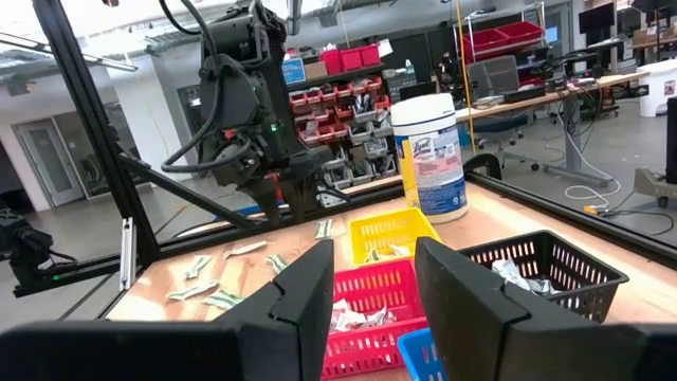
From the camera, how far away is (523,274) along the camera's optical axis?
0.382 m

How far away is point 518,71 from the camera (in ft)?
11.544

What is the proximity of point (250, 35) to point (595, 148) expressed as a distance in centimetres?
373.1

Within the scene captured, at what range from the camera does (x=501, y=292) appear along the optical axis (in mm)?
68

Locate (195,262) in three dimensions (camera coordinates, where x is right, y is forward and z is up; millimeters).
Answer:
(-284, 673, -137)

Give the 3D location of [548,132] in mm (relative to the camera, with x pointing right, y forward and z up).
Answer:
(2424, 3965, 700)

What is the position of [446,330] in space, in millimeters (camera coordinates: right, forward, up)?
(26, 82, -33)

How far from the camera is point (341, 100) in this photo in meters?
2.267

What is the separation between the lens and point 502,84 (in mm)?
3351

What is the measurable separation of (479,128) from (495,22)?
7.575ft

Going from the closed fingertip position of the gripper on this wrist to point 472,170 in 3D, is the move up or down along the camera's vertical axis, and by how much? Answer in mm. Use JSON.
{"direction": "up", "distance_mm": 69}

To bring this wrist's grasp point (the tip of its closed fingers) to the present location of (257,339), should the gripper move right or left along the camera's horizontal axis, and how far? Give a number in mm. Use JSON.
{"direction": "left", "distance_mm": 20}

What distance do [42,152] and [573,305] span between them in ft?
18.878

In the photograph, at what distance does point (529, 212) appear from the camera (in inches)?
21.77

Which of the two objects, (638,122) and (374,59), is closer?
(374,59)

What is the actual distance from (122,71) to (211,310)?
4.945m

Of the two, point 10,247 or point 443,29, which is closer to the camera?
point 10,247

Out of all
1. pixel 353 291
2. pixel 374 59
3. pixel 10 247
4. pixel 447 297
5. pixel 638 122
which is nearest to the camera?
pixel 447 297

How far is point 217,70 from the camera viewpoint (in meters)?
0.371

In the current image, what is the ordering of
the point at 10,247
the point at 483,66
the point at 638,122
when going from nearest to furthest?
1. the point at 10,247
2. the point at 483,66
3. the point at 638,122

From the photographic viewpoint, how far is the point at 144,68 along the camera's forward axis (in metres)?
4.376

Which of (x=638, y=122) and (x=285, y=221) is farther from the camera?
(x=638, y=122)

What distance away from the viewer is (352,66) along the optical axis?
2.216 meters

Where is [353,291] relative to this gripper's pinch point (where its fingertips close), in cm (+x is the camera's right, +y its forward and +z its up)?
(0.6, 28.8, -9.5)

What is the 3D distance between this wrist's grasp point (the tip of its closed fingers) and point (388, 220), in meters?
0.428

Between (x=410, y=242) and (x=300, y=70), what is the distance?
186.2cm

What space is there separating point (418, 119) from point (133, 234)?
1.953 feet
